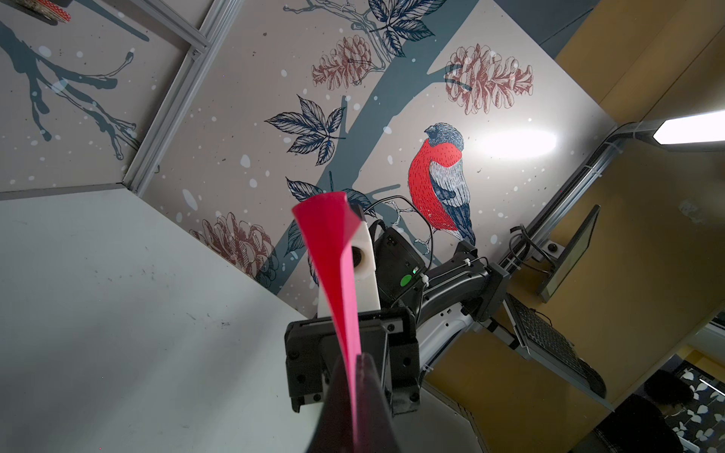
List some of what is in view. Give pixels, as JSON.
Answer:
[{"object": "paper", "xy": [341, 275]}]

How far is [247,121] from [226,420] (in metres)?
0.65

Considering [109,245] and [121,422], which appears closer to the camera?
[121,422]

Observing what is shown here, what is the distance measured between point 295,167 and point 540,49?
28.31 inches

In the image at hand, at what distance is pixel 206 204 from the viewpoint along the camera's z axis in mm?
768

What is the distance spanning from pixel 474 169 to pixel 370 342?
0.69m

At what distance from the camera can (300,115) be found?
71.3cm

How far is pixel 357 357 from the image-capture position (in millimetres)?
90

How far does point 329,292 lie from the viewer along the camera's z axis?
2.74 inches

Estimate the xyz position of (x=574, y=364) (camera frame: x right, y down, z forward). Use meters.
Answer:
(0.617, 0.382, 0.722)

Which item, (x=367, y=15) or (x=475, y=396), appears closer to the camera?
(x=367, y=15)

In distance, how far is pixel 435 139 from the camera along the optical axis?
2.363 feet

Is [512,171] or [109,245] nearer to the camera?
[109,245]

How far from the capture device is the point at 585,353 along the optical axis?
2.831ft

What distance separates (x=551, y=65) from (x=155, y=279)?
106.3 cm

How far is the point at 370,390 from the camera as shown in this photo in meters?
0.07

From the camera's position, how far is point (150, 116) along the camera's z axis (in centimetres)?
71.0

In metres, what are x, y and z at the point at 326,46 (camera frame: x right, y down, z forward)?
(-0.083, -0.437, 0.678)
